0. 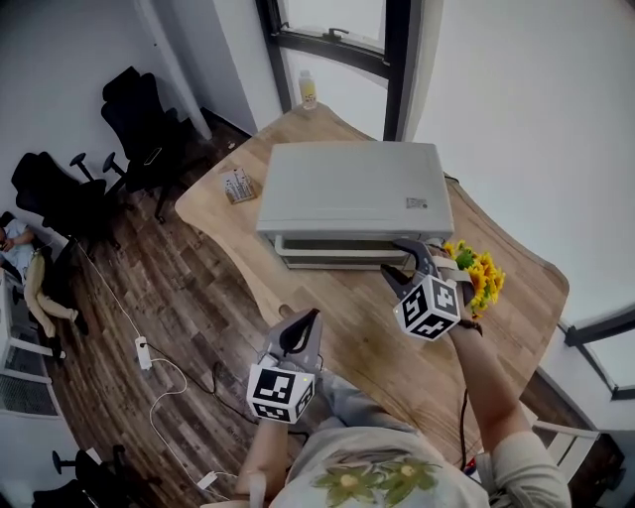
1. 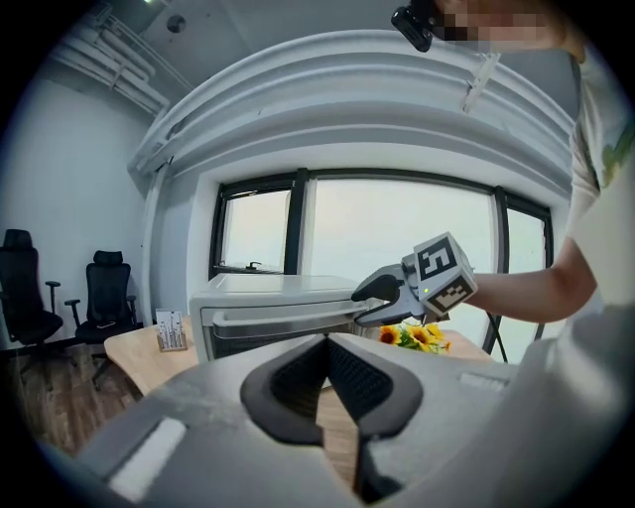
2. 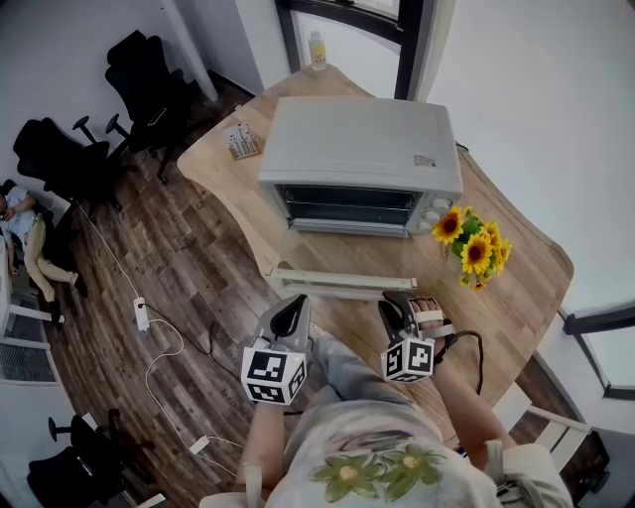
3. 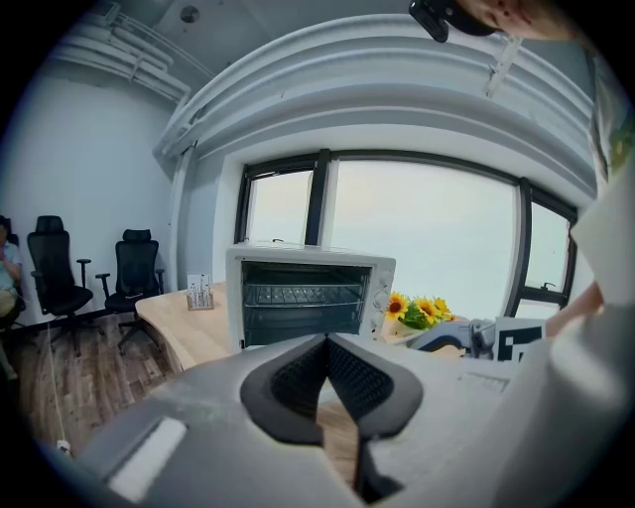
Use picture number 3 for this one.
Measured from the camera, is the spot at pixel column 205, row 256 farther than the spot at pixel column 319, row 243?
yes

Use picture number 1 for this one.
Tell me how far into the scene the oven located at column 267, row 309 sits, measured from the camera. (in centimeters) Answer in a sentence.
In camera coordinates, the oven located at column 267, row 309 has a depth of 23.7 centimeters.

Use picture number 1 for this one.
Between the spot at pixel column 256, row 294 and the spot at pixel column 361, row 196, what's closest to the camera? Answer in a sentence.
In the comparison between the spot at pixel column 256, row 294 and the spot at pixel column 361, row 196, the closer to the camera is the spot at pixel column 256, row 294.

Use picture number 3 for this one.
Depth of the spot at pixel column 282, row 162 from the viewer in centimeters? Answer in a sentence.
The camera sees the spot at pixel column 282, row 162 at a depth of 123.1 centimeters.

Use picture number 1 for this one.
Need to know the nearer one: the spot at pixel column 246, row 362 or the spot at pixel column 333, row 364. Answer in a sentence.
Weighing the spot at pixel column 246, row 362 against the spot at pixel column 333, row 364 for camera distance, the nearer is the spot at pixel column 246, row 362.

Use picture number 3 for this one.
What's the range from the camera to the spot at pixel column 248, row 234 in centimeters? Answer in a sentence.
From where the picture was taken, the spot at pixel column 248, row 234 is about 149.9 centimeters away.

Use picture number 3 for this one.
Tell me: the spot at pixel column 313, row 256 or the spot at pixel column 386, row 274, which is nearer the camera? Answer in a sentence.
The spot at pixel column 313, row 256 and the spot at pixel column 386, row 274 differ in depth, and the closer of them is the spot at pixel column 313, row 256.

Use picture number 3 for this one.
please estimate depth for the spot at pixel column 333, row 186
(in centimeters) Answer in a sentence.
The range from the camera to the spot at pixel column 333, row 186 is 110.2 centimeters.

